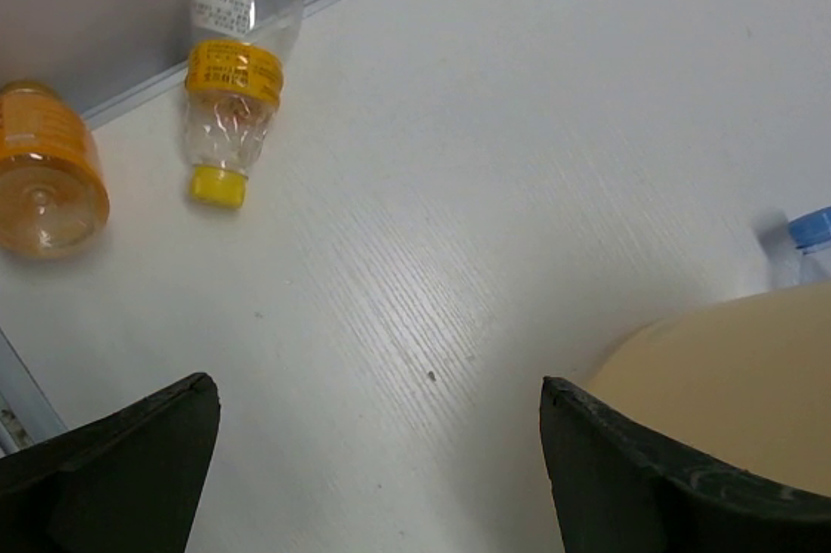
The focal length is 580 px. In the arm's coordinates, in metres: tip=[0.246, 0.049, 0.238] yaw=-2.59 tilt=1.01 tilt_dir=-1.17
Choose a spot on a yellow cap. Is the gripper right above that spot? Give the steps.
Yellow cap: at (216, 185)
Going straight down, the gripper lands at: (312, 386)
Gap right in the image ≈ -0.061 m
Gap up in the image ≈ 0.119 m
Image right, in the arm's axes = (cos(yaw), sin(yaw)) = (cos(-2.59), sin(-2.59)) = (-0.852, -0.524)
Image up, in the arm's axes = (-sin(yaw), cos(yaw)) = (0.524, -0.852)
Move = gap right × image right + gap up × image up = -0.061 × (-0.852, -0.524) + 0.119 × (0.524, -0.852) = (0.114, -0.069) m
New position = tip + move = (0.246, 0.049) + (0.114, -0.069) = (0.360, -0.020) m
Distance to move = √(0.114² + (-0.069)²) = 0.133 m
Lined up (within 0.02 m)? 0.133 ≥ 0.02, so no
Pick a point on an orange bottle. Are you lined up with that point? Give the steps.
Orange bottle: at (34, 192)
Going straight down, the gripper lands at: (312, 386)
Gap right in the image ≈ -0.145 m
Gap up in the image ≈ 0.096 m
Image right, in the arm's axes = (cos(yaw), sin(yaw)) = (cos(-2.59), sin(-2.59)) = (-0.852, -0.524)
Image up, in the arm's axes = (-sin(yaw), cos(yaw)) = (0.524, -0.852)
Move = gap right × image right + gap up × image up = -0.145 × (-0.852, -0.524) + 0.096 × (0.524, -0.852) = (0.174, -0.006) m
New position = tip + move = (0.246, 0.049) + (0.174, -0.006) = (0.420, 0.043) m
Distance to move = √(0.174² + (-0.006)²) = 0.174 m
Lined up (within 0.02 m)? 0.174 ≥ 0.02, so no
